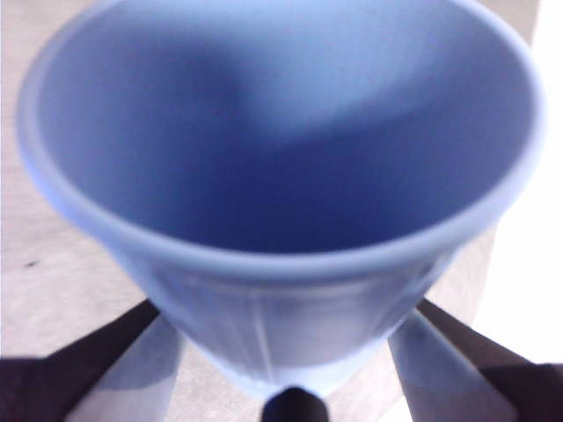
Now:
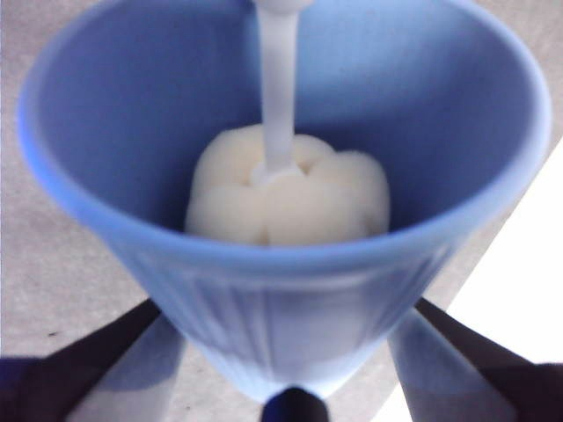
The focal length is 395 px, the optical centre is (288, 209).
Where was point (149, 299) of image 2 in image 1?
on the gripper
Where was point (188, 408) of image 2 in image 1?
hidden
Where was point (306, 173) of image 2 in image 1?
out of view
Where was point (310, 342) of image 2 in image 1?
moved
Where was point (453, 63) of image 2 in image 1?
moved
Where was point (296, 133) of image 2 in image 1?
out of view
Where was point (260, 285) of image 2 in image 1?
moved
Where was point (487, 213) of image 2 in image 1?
moved
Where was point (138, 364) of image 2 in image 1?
on the gripper
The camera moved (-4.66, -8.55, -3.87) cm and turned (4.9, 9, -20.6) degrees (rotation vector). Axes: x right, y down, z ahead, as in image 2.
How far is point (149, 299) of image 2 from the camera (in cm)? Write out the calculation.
Match in image 1: it moves with the camera, so can't triangulate
Estimated depth ~ 10.8 cm
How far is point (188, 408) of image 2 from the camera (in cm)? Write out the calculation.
Match in image 1: hidden, so can't triangulate
Estimated depth ~ 37.9 cm
